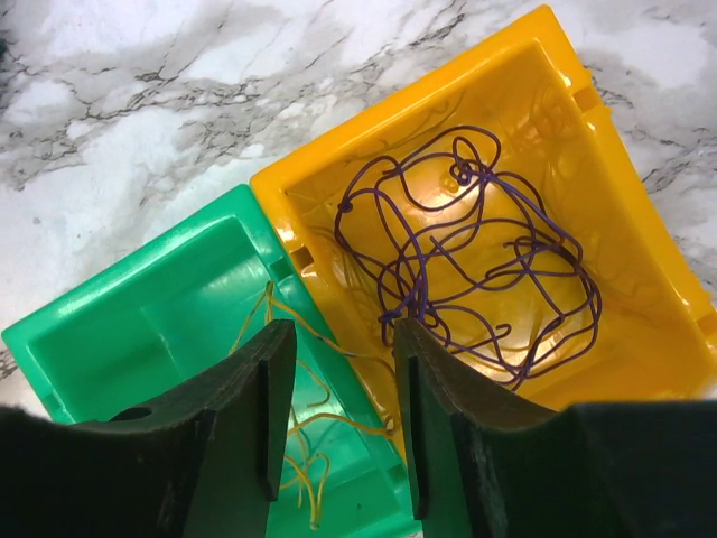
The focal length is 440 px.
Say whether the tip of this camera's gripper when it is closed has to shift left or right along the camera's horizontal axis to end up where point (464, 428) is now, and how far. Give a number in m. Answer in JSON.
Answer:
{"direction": "right", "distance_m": 0.020}

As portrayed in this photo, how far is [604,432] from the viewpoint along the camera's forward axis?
32 millimetres

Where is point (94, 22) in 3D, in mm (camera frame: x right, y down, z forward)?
(-148, -138, 241)

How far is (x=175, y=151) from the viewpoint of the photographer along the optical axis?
243mm

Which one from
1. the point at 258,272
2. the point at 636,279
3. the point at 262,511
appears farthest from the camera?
the point at 258,272

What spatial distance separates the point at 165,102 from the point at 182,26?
41mm

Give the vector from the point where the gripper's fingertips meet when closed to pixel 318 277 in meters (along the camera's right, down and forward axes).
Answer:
(-0.009, -0.017, 0.011)

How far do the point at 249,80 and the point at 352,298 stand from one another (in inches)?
5.60

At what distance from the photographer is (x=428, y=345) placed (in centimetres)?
11.3

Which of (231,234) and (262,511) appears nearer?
(262,511)

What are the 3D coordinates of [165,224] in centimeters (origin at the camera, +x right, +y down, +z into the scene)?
(-11.1, -2.6, 24.8)

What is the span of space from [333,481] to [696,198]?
0.802 feet

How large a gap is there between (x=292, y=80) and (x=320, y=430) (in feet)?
0.634

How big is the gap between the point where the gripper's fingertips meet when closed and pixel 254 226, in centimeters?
5.1

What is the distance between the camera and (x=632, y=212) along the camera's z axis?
0.150 m

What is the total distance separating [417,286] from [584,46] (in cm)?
14.5

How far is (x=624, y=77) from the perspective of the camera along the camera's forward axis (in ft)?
0.707

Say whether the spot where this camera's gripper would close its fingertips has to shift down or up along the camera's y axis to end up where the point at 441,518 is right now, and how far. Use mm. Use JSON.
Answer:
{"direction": "down", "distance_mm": 22}

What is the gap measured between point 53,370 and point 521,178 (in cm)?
22.7

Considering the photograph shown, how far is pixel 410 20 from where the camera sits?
0.223 meters

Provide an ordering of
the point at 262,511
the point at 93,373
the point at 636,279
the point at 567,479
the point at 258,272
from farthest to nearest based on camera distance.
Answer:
the point at 258,272, the point at 93,373, the point at 636,279, the point at 262,511, the point at 567,479

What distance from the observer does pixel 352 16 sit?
0.226m

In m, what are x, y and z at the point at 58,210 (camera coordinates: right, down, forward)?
(-0.177, -0.036, 0.254)

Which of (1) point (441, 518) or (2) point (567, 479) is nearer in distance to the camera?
(2) point (567, 479)

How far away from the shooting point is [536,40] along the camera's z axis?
14.7 centimetres

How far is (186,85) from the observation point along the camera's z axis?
0.783ft

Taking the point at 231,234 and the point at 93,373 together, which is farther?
the point at 93,373
